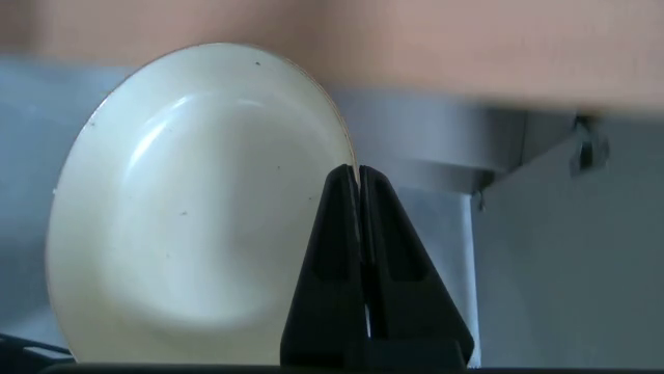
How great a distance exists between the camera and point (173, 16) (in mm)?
238

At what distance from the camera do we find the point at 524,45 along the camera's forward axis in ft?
0.593

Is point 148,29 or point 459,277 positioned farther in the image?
point 459,277

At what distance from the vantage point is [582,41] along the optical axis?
0.175 meters

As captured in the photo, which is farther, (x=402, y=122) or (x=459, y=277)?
(x=459, y=277)

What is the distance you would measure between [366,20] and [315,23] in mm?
32

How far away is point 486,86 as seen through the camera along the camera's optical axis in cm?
18.0

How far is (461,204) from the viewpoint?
82.3 cm

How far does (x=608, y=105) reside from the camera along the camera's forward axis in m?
0.166

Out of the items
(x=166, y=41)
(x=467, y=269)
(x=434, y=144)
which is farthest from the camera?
(x=467, y=269)

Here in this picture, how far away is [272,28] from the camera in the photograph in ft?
0.706

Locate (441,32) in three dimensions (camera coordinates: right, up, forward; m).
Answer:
(0.063, 0.088, 0.193)

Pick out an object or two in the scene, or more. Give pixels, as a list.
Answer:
- shallower cream plate [196, 197]

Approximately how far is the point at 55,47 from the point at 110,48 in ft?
0.169

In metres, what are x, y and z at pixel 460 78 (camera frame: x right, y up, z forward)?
(0.070, 0.060, 0.185)

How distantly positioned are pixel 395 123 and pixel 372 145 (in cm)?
5.2

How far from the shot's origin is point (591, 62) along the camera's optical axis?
17.2 centimetres

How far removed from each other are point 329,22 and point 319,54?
0.023 meters
